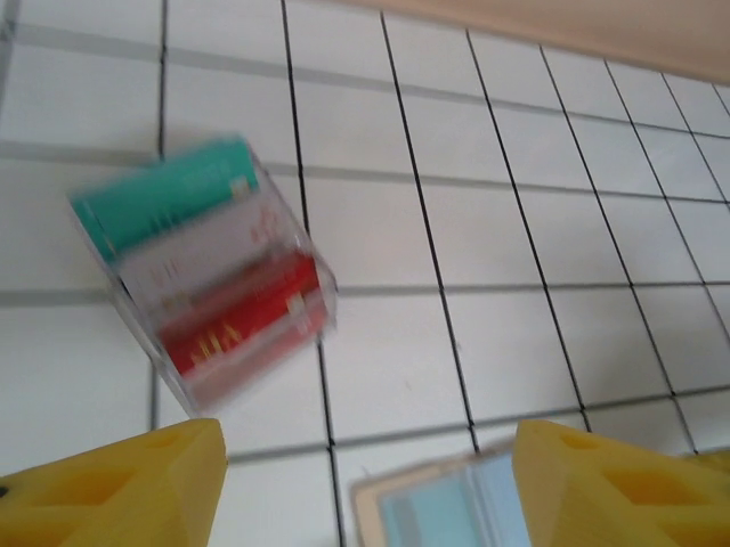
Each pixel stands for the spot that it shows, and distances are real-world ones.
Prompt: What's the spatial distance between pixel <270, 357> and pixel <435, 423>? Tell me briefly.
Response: approx 0.118 meters

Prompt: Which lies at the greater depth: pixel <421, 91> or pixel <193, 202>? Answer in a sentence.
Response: The farther one is pixel <421, 91>.

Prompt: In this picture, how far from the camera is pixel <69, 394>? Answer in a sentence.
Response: It's about 0.240 meters away.

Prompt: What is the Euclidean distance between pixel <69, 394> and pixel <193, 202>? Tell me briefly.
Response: Around 0.123 meters.

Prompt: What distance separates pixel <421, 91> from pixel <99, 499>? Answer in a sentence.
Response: They're about 0.420 meters apart.

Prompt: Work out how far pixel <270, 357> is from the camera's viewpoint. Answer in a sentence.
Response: The depth is 0.268 meters.

